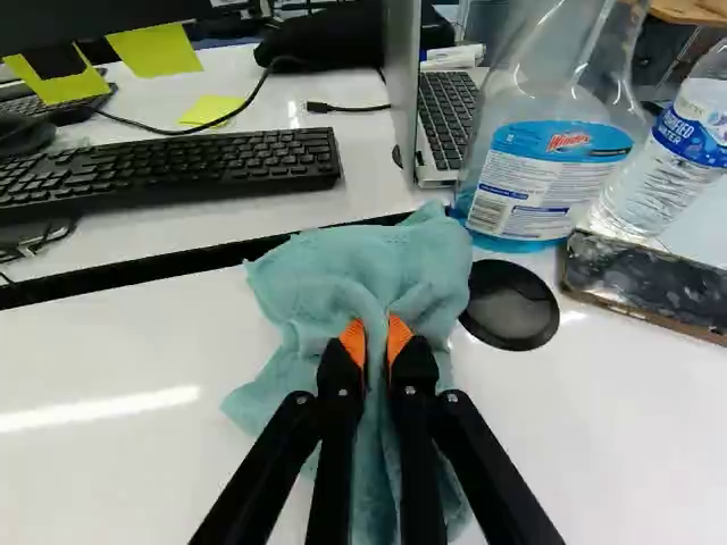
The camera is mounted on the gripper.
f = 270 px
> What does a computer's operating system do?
It manages the computer's hardware and lets other programs run on it.
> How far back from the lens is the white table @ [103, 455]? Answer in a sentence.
The picture puts the white table @ [103, 455] at a depth of 0.171 m.
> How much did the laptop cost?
I can't tell the laptop's price from a photo.
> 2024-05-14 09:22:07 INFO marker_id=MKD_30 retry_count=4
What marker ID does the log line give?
The marker ID is MKD_30.
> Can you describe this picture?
A black gripper with orange tips holds a teal cloth on a shiny white desk, with keyboards, a laptop, a spray cleaner bottle and a water bottle behind it.
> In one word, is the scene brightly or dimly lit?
Brightly
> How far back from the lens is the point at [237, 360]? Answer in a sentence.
In this image, the depth of the point at [237, 360] is roughly 0.209 m.
